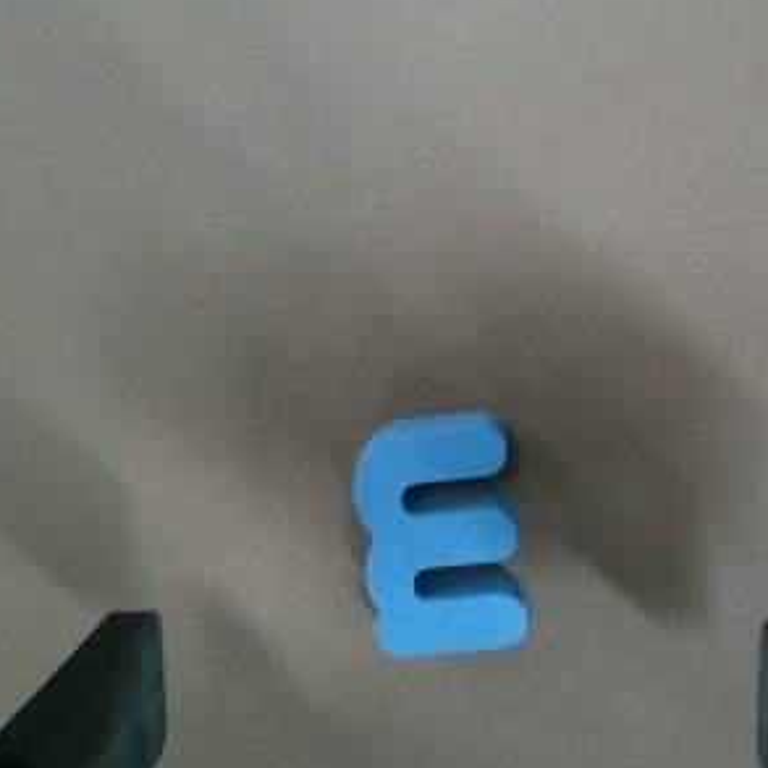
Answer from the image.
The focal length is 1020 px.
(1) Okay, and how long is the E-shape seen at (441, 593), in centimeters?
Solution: 3.7 centimeters
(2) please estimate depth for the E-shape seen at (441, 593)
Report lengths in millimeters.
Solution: 160 millimeters
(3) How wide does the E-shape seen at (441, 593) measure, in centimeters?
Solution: 2.2 centimeters
